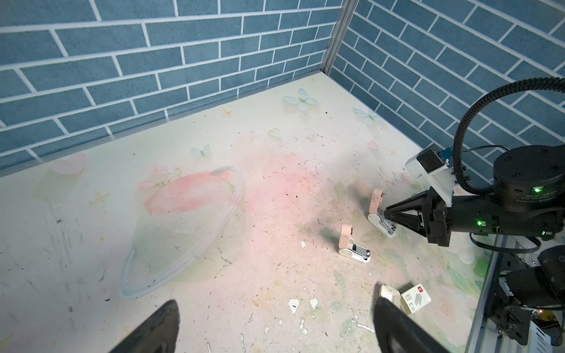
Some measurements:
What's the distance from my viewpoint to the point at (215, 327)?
It's roughly 28.5 cm from the lens.
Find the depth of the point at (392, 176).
Close to 53.4 cm.
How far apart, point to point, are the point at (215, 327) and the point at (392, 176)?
approx 52.3 cm
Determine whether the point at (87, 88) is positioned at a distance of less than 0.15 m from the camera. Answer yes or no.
No.
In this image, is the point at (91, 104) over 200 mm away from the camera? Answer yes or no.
Yes.
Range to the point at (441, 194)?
The camera is 31.5 cm from the point at (441, 194).
